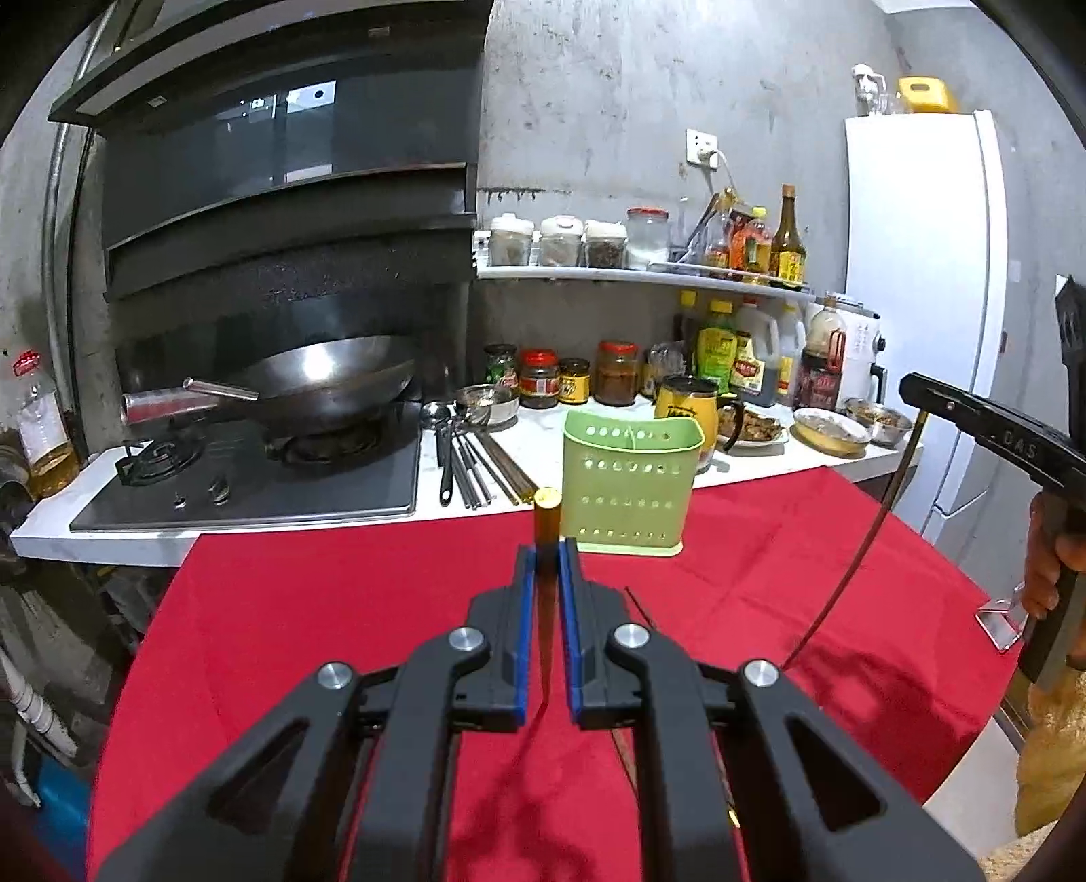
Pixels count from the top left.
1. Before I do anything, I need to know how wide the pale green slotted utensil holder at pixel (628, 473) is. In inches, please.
It's about 5.2 in across.
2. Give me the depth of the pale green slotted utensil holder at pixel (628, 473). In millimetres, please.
The depth is 401 mm.
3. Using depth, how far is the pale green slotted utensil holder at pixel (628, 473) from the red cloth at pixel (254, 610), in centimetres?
About 40.4 cm apart.
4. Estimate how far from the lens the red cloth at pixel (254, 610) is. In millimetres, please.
About 327 mm from the camera.
